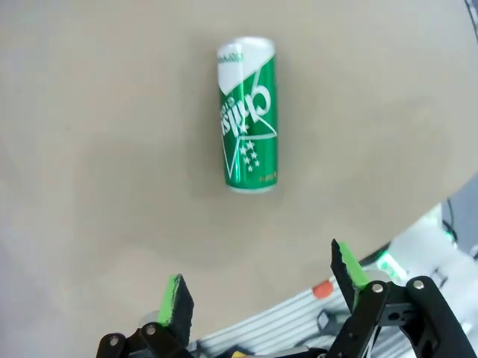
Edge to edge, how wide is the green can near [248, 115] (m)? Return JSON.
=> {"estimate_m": 0.050}
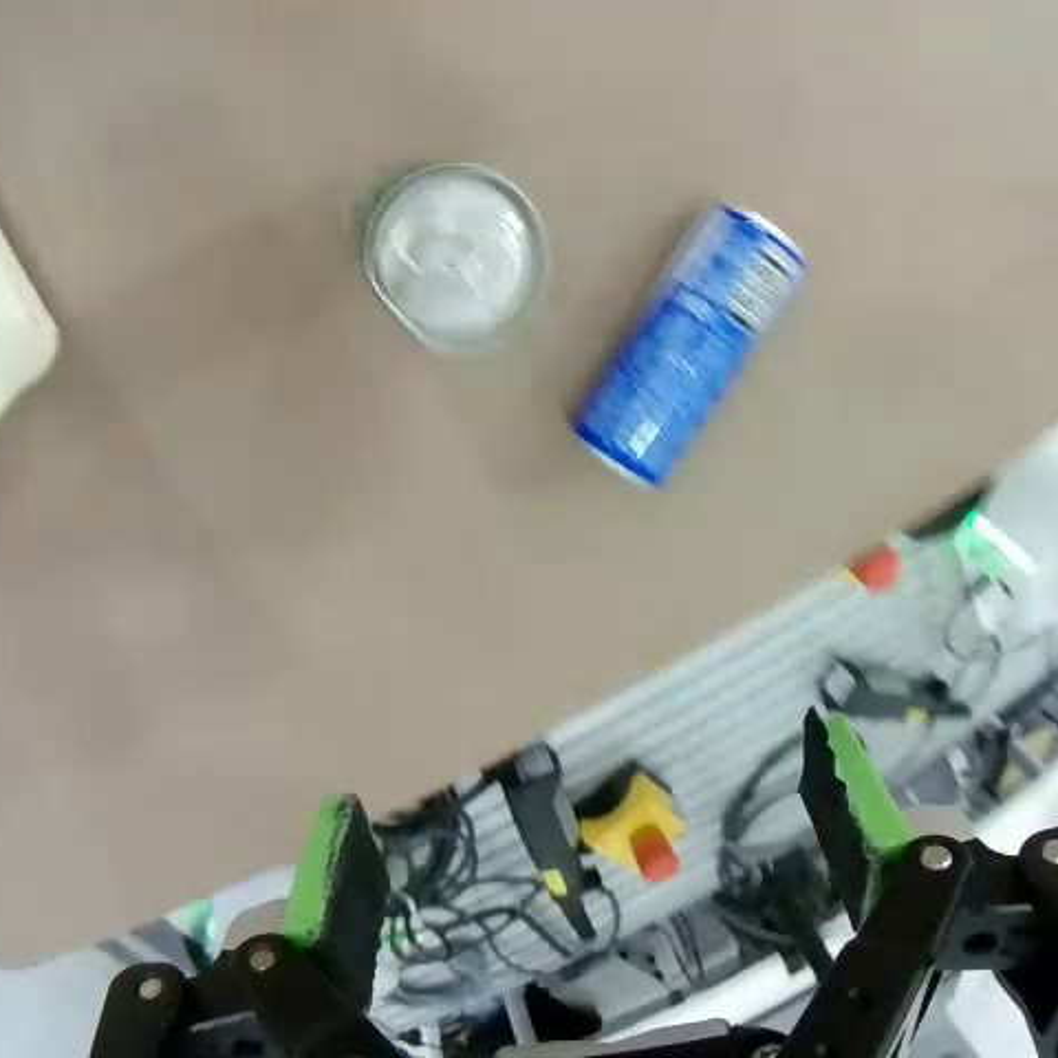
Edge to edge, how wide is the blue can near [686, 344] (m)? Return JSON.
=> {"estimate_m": 0.055}
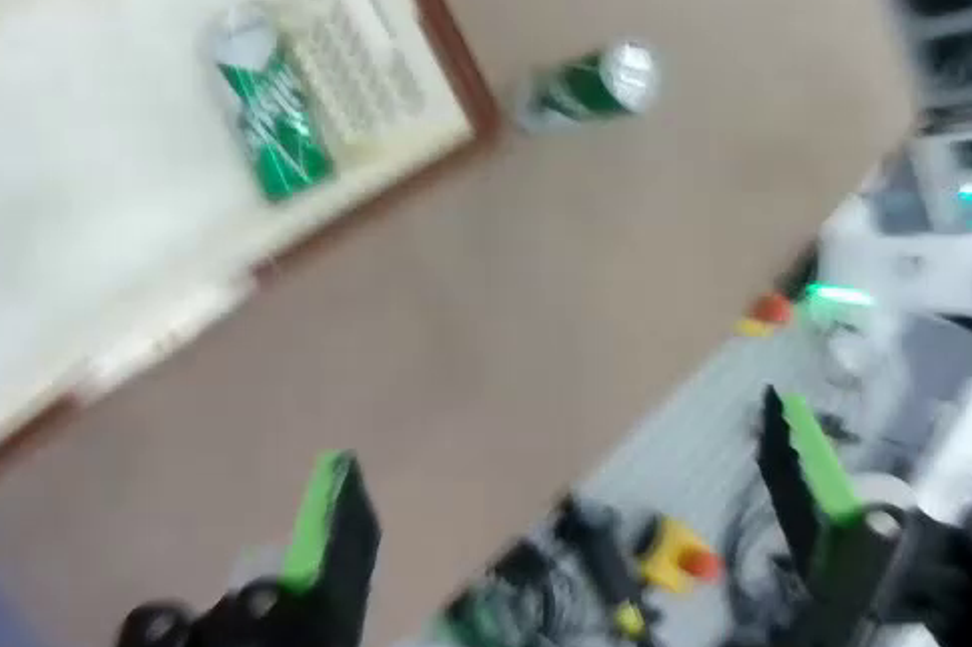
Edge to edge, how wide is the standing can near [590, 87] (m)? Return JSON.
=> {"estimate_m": 0.050}
